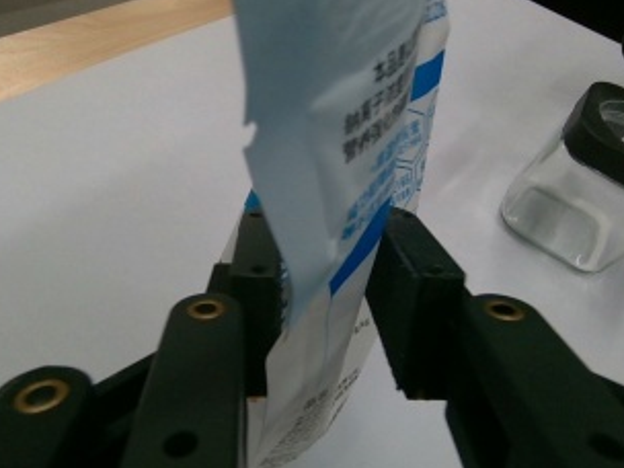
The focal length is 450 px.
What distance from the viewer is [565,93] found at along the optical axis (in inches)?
17.34

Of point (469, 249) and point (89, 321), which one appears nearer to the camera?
point (89, 321)

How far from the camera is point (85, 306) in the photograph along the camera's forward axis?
199 mm

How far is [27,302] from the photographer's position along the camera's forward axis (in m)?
0.19

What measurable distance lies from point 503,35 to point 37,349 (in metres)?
0.52

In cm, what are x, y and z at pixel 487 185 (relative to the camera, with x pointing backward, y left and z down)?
(-32.5, -12.4, -3.4)

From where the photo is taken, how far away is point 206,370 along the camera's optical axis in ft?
0.19

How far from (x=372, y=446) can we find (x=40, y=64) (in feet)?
1.13

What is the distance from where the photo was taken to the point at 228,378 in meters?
0.06

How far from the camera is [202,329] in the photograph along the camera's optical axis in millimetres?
68

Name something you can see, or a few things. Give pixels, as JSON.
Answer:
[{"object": "pouch", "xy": [339, 193]}]

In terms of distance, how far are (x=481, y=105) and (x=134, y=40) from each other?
30.1 centimetres

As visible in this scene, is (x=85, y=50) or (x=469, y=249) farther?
(x=85, y=50)

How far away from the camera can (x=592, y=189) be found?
253 mm

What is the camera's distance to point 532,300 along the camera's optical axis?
0.27 metres

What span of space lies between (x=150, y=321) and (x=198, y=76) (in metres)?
0.20

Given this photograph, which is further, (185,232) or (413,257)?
(185,232)

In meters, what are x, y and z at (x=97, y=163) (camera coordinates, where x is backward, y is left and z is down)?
(-0.253, 0.126, -0.042)
